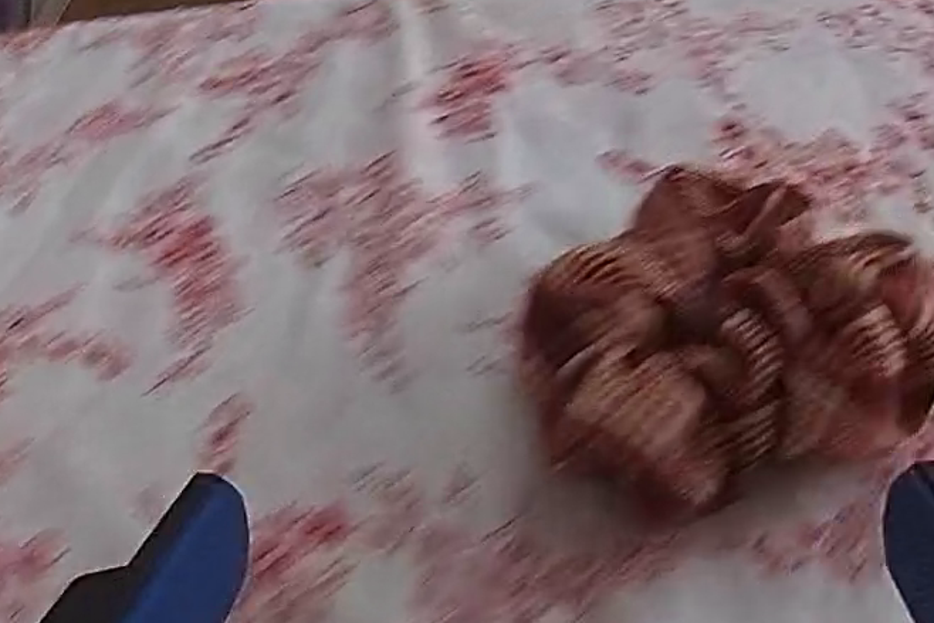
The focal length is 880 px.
I want a half-size crop that excludes the crumpled brown striped cloth at x=737, y=332. Which half do I discard, right or left?
=> Right
As a diptych made by cutting this image in two, which panel omits the crumpled brown striped cloth at x=737, y=332, right or left?
=> Left
